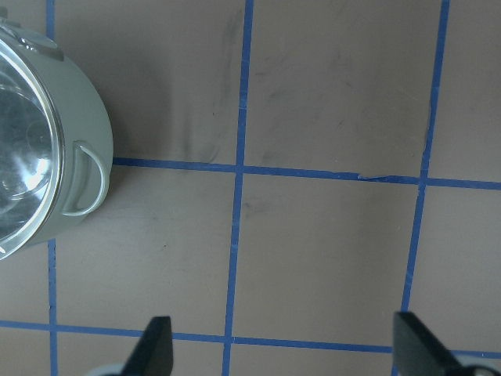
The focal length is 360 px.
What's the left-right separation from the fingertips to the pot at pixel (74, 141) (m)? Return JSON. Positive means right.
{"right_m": -0.192}
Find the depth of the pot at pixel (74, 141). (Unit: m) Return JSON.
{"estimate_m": 0.365}
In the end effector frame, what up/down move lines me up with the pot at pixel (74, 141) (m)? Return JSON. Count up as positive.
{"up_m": 0.086}
